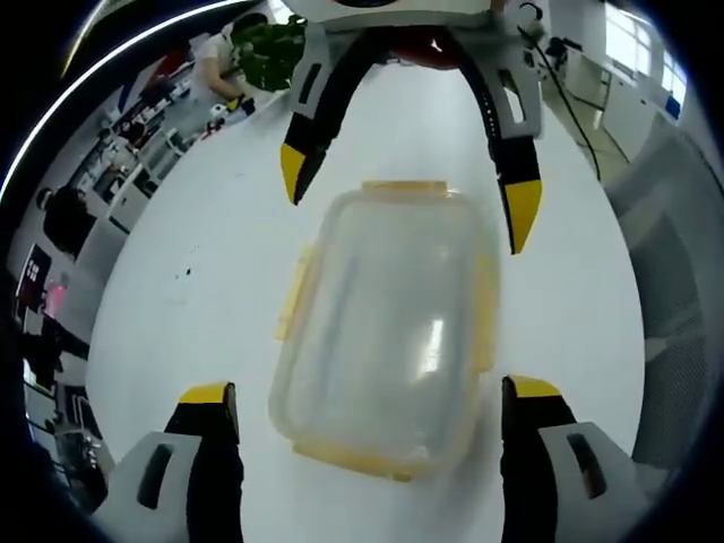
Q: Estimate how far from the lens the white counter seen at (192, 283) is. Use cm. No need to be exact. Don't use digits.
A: Twenty-eight centimetres.
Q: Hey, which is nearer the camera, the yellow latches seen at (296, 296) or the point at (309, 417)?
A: The point at (309, 417).
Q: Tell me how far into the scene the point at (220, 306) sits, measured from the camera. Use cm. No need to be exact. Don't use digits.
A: Twenty-four centimetres.
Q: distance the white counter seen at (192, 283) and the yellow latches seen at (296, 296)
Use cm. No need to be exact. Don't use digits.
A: Nineteen centimetres.
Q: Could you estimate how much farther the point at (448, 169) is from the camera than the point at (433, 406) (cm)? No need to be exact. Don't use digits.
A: Eleven centimetres.
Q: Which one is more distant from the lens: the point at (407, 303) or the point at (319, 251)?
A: The point at (319, 251).
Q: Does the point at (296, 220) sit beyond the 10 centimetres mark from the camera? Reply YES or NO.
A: YES.
